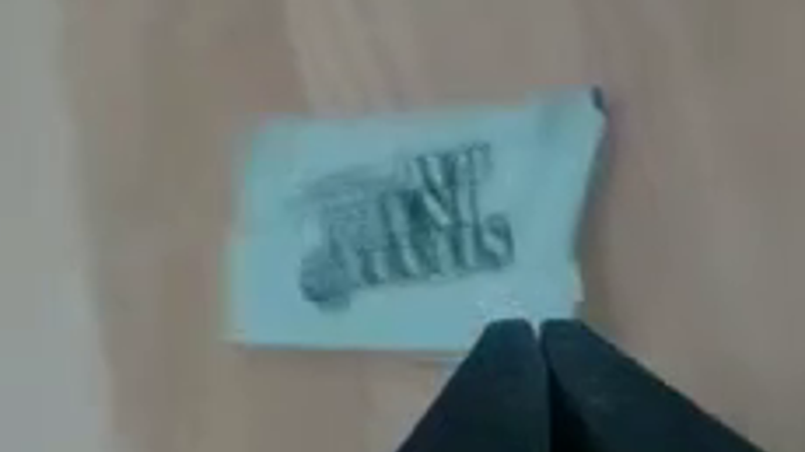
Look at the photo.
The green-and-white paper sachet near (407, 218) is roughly 0.034 meters across.
